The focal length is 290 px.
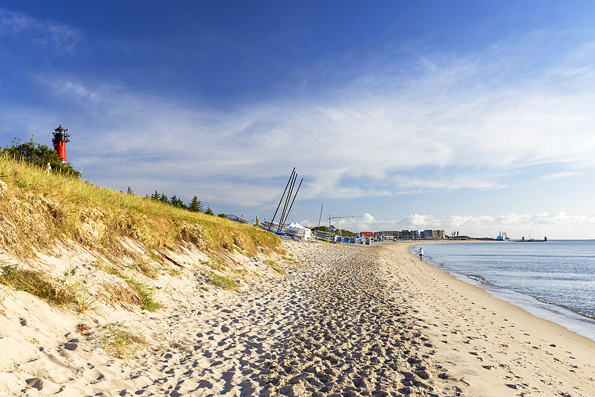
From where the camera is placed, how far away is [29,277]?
555cm

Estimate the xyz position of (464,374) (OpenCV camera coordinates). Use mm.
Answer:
(3448, 3627, 5988)

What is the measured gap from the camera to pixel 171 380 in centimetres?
509

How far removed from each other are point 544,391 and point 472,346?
206cm

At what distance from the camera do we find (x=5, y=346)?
4.11 metres

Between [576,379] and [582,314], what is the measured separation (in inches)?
395

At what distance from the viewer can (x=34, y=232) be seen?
22.7ft

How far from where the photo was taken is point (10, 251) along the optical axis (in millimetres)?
5957

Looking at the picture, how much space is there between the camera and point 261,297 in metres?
11.7

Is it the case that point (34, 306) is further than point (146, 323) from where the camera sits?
No

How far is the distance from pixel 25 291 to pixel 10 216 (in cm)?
235

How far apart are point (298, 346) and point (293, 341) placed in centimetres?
35

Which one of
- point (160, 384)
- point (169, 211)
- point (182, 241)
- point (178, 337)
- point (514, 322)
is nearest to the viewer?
point (160, 384)

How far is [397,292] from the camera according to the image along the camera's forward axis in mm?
14703

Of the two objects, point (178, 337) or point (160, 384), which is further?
point (178, 337)

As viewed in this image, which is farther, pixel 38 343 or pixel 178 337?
pixel 178 337

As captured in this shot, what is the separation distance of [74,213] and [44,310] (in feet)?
13.3

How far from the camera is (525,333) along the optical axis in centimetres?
969

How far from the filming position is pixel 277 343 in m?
7.39

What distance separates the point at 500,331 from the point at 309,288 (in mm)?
8037

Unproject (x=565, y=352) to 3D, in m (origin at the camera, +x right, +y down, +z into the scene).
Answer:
(7.72, 4.44, 8.35)

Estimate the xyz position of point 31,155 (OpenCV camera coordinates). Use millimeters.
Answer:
(-13743, -2247, 14992)

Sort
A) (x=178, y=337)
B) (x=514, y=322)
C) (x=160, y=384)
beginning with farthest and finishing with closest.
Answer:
(x=514, y=322), (x=178, y=337), (x=160, y=384)
